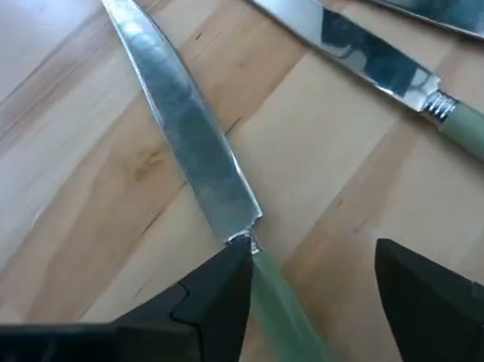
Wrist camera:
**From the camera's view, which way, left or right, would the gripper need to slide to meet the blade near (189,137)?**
Left.

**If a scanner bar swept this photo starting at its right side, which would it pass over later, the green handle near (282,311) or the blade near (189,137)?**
The blade.

